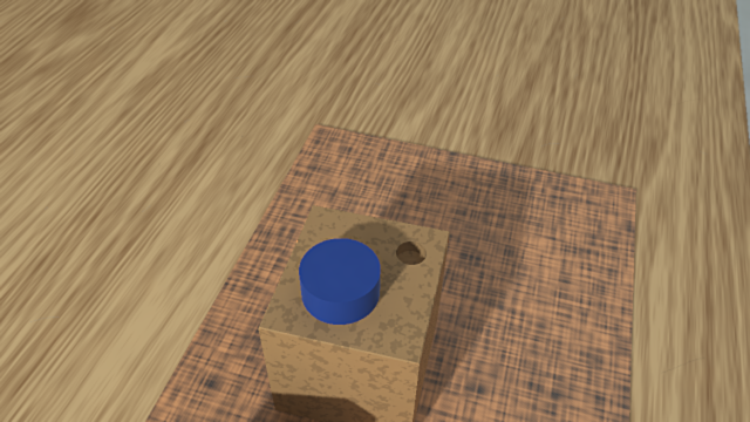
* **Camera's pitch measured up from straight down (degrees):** 44
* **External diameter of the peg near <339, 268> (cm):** 3.4
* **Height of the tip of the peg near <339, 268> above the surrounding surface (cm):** 1.6
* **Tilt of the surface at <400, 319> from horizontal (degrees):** 0
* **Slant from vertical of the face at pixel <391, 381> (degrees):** 0
